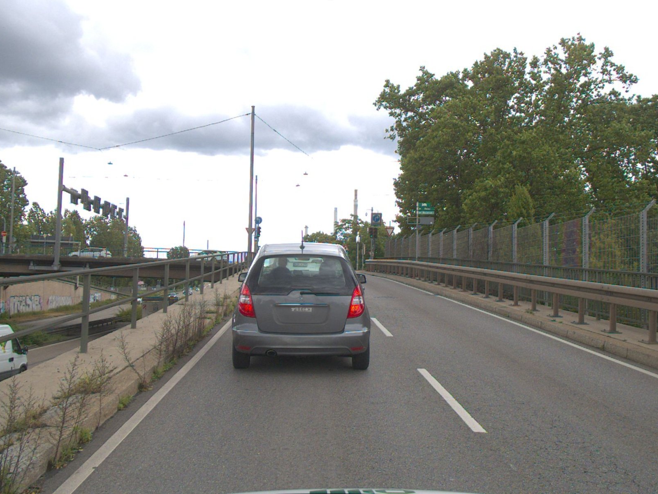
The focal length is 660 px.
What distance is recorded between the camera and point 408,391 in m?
7.19

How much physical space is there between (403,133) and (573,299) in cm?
3254

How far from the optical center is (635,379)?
8.08 m

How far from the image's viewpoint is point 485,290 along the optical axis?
22107 mm

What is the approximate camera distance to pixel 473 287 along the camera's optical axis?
2311 cm

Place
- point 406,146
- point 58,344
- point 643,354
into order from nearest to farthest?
point 643,354 < point 406,146 < point 58,344

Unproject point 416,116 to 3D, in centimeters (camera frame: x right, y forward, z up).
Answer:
(592, 4491, 841)

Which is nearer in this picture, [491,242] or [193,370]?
[193,370]

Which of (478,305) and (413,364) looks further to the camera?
(478,305)

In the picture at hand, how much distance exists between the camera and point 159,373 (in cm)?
767

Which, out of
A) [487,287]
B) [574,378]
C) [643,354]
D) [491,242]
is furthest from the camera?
[491,242]

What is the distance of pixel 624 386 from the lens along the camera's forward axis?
7.72m

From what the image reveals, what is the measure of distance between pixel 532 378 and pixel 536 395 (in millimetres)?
801

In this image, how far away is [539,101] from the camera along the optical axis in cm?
3774

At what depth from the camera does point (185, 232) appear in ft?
183

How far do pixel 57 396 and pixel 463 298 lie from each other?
1552cm

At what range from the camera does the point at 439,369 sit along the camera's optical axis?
337 inches

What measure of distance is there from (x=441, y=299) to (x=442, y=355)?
33.9ft

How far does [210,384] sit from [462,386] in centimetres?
285

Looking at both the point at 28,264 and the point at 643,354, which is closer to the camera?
the point at 643,354

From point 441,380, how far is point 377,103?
3820cm

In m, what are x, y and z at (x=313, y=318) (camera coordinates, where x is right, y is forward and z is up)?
(-0.18, 7.91, -0.81)

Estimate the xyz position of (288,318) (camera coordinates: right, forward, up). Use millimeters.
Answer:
(-490, 7960, -821)
